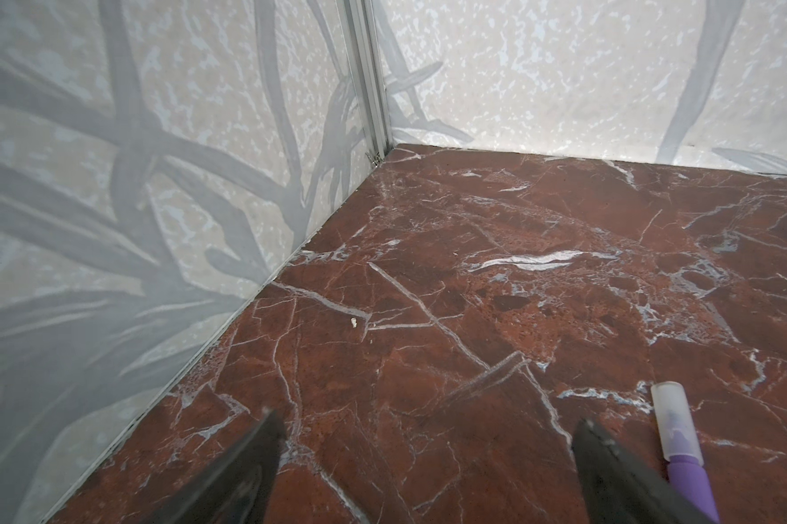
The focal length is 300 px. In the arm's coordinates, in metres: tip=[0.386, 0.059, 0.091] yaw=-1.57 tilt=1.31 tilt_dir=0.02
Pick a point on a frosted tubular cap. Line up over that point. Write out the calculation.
Frosted tubular cap: pixel (677, 434)
Spot straight below the gripper: (440, 502)
Error right in the image ≈ 0.121 m
Error up in the image ≈ 0.020 m
Image right, in the arm's axes = (cos(yaw), sin(yaw)) = (cos(-1.57), sin(-1.57)) = (0.001, -1.000)
Image up, in the arm's axes = (-sin(yaw), cos(yaw)) = (1.000, 0.001)
Move = error right × image right + error up × image up = 0.121 × (0.001, -1.000) + 0.020 × (1.000, 0.001) = (0.020, -0.121) m
Goal = tip + move = (0.386, 0.059) + (0.020, -0.121) = (0.406, -0.062) m
Length of the move = √(0.020² + (-0.121)²) = 0.123 m
Lined up before the move (within 0.02 m)? 0.123 ≥ 0.02, so no
